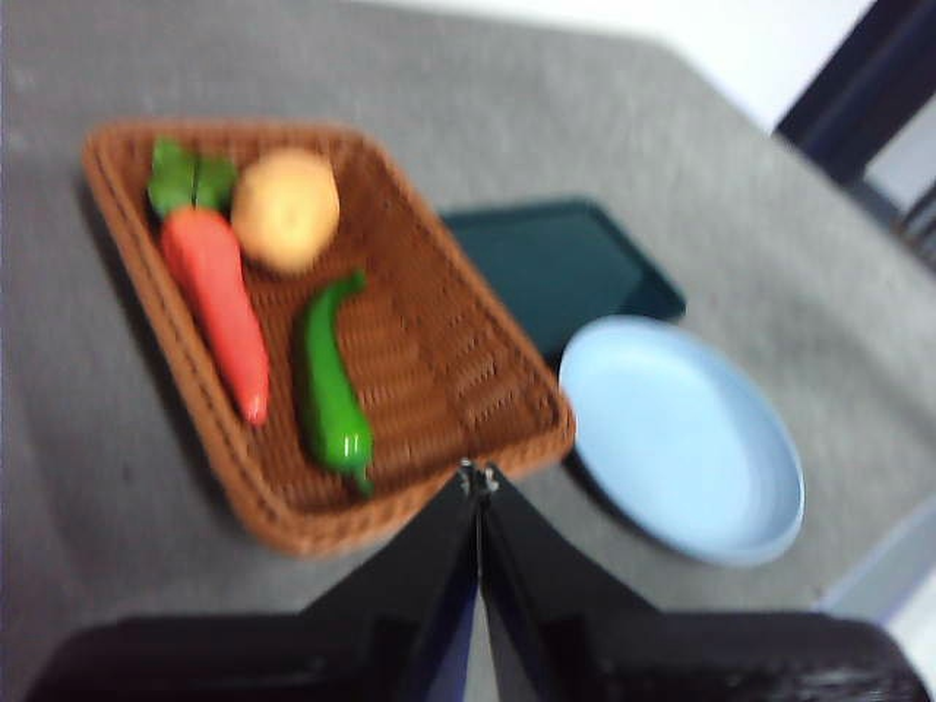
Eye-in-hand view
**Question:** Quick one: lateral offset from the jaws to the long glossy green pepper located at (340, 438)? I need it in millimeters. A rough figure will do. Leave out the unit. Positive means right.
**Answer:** -70

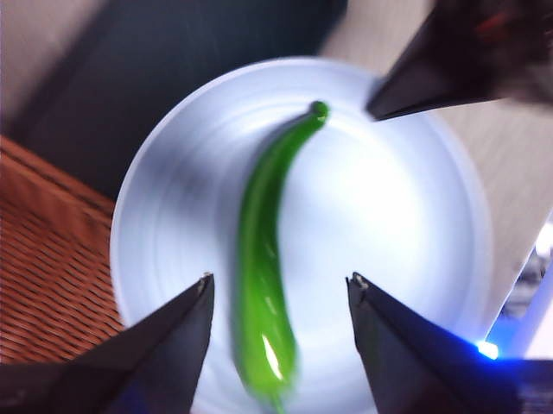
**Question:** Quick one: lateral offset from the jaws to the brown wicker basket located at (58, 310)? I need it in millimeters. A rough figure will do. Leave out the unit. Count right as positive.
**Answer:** -155

